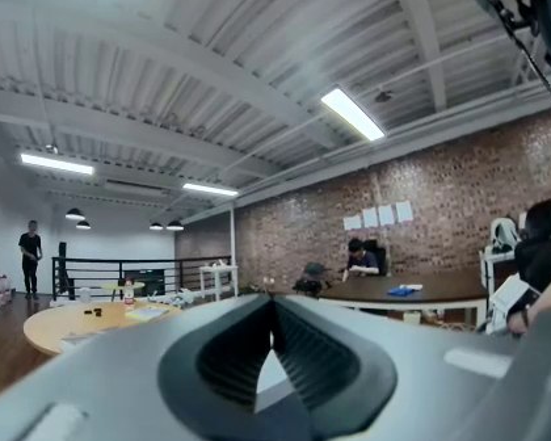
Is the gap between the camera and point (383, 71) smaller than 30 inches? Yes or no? No.
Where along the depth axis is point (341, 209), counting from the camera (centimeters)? About 344.9 centimeters.
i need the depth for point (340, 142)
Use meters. It's 3.145 meters away.
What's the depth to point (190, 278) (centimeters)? Looks like 480.9 centimeters.
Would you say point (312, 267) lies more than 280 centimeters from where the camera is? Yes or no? Yes.
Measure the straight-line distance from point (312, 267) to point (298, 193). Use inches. Around 59.7 inches, point to point.
